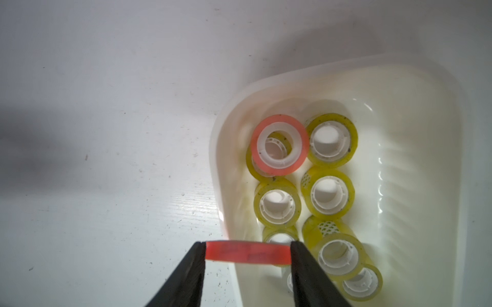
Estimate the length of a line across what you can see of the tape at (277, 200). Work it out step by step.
Real span: about 4.8 cm
Opposite edges: (253, 204), (300, 201)
Apparent span = sqrt((300 - 253)^2 + (204 - 201)^2) = 47 px
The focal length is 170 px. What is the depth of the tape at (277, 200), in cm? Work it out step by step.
Depth = focal length * real span / apparent span = 170 * 4.8 / 47 = 17.4 cm
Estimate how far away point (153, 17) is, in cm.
17.2
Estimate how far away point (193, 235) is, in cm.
21.4
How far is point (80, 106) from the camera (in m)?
0.197
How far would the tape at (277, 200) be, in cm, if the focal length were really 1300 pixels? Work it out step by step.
Depth = focal length * real span / apparent span = 1300 * 4.8 / 47 = 132.8 cm
